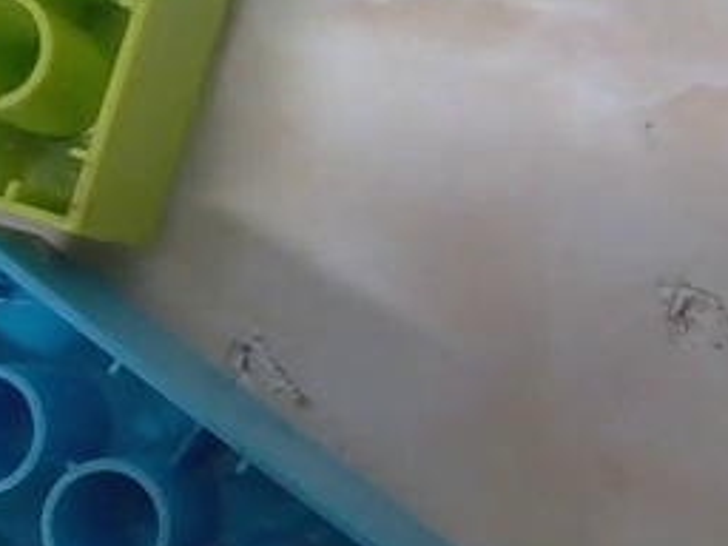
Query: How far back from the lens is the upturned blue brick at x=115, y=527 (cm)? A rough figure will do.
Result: Depth: 12cm.
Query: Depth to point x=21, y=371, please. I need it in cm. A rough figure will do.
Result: Roughly 12cm.
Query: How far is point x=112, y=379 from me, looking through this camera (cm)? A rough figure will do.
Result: Point x=112, y=379 sits about 13cm away.
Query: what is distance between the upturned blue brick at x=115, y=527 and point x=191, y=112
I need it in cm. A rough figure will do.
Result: Looks like 5cm.
